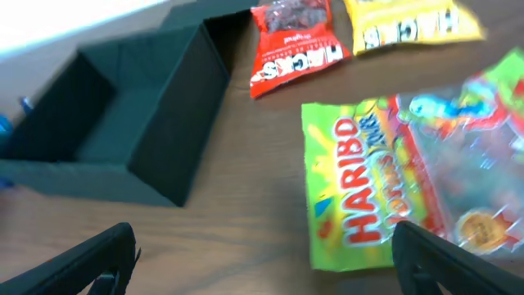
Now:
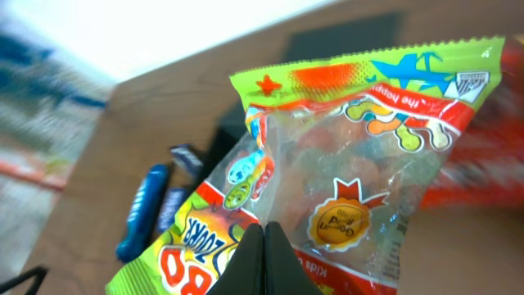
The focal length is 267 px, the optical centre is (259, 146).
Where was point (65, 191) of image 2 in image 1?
out of view
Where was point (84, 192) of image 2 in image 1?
out of view
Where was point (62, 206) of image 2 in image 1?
out of view
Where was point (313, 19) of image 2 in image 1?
out of view
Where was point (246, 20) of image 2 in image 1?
out of view
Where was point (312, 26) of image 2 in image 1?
out of view
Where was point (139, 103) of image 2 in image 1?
out of view
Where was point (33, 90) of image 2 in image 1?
out of view
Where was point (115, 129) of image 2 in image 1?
out of view
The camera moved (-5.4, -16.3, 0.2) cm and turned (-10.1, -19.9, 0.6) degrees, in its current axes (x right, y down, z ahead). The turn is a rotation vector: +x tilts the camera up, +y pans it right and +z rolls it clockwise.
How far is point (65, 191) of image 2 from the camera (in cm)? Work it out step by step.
Same point in image 1: out of view, so can't triangulate
Estimated depth: about 82.2 cm
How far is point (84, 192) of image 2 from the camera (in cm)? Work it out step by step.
Same point in image 1: out of view, so can't triangulate
Estimated depth: about 73.7 cm
